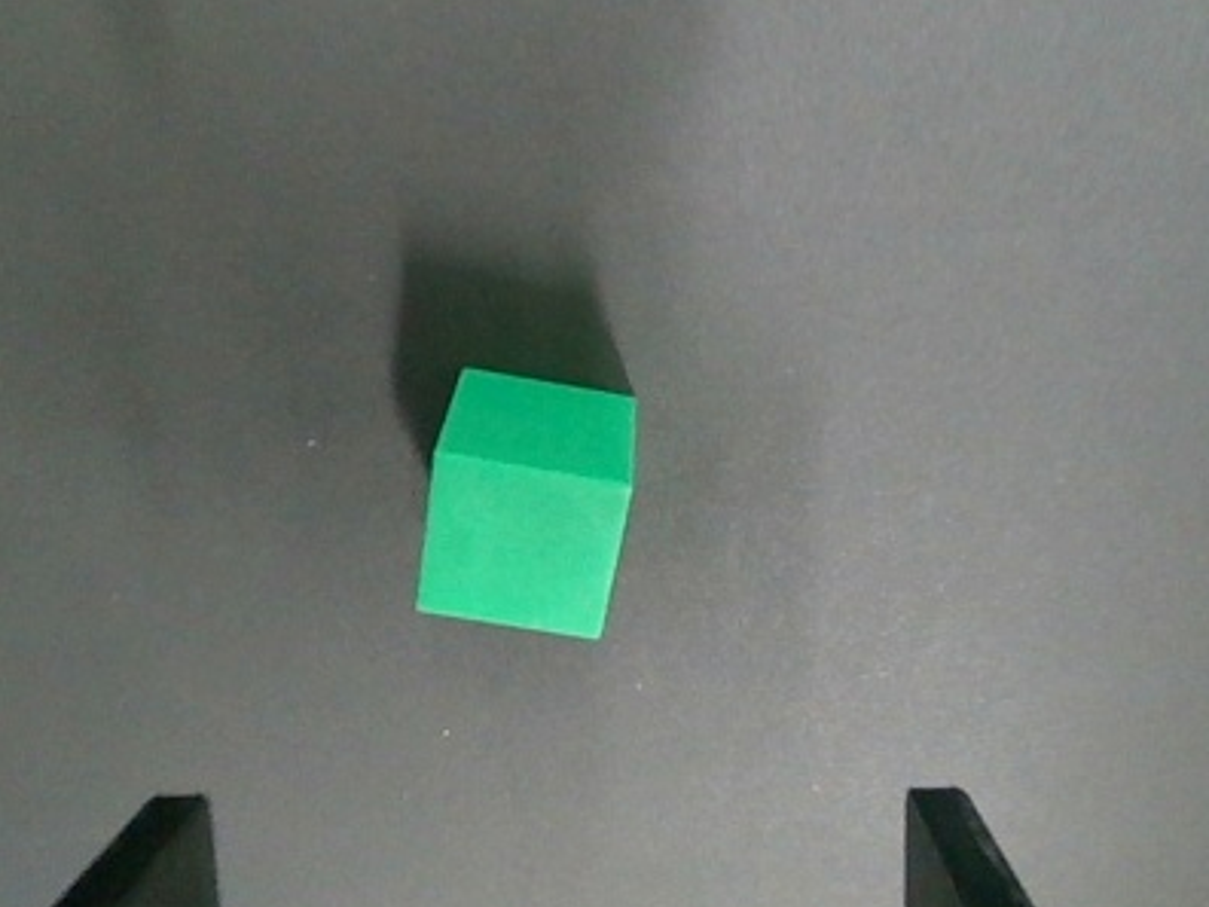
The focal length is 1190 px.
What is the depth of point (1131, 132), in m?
0.204
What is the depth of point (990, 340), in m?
0.223
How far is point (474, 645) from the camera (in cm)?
25.9
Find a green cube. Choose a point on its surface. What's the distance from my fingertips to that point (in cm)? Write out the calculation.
Where the fingertips would meet: at (564, 869), depth ~ 16.4 cm
Green cube: at (538, 456), depth ~ 20.7 cm
Ahead = object depth - fingertip depth = 20.7 - 16.4 = 4.3 cm
Right of the fingertips ~ -0.7 cm
Down from the fingertips ~ -5.6 cm
Distance = sqrt(ahead**2 + right**2 + down**2) = sqrt(4.3**2 + (-0.7)**2 + (-5.6)**2) = 7.1 cm
